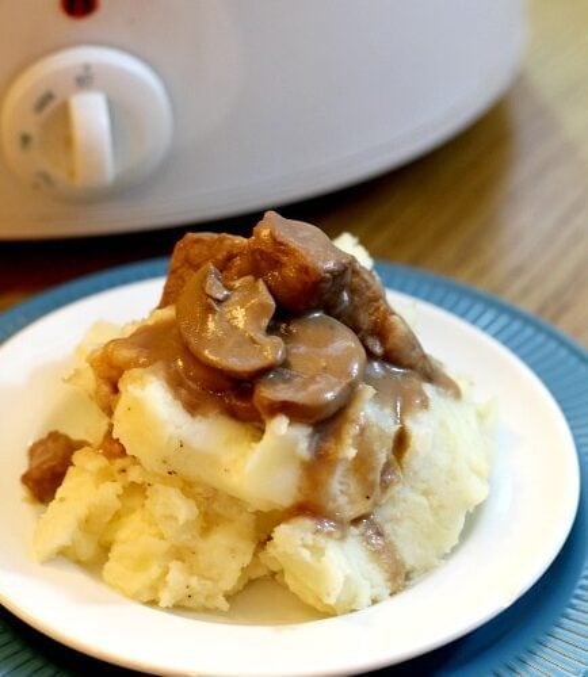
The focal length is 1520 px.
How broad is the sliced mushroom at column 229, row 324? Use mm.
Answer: Just about 31mm.
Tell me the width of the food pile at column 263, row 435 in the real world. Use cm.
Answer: About 14.2cm, judging by the image.
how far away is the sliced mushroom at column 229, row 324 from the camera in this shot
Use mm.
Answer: Maybe 472mm.
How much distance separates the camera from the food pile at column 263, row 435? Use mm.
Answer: 464mm or so.
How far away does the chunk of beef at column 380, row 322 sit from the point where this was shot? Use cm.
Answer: 49.6cm, roughly.
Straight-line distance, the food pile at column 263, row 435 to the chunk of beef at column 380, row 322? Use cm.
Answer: roughly 6.1cm
